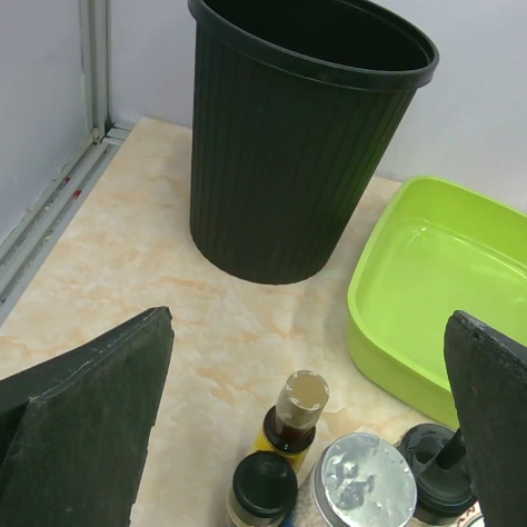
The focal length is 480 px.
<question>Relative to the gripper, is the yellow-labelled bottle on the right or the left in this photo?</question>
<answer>left</answer>
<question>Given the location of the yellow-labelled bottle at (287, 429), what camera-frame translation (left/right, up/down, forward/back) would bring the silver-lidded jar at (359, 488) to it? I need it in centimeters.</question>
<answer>left: 4.1 centimetres, then up: 1.7 centimetres, then forward: 4.4 centimetres</answer>
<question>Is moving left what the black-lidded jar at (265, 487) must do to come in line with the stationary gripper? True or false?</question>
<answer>false</answer>
